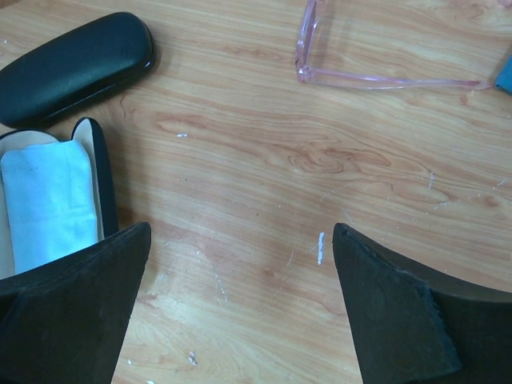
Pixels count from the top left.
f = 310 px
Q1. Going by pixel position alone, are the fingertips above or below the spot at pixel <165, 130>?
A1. The fingertips appear below the spot at pixel <165, 130> in the shot.

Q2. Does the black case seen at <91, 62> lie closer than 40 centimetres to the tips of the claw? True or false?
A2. True

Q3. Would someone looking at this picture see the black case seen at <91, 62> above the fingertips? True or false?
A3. True.

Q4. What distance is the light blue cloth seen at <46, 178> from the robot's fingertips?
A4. About 224 millimetres from the light blue cloth seen at <46, 178>.

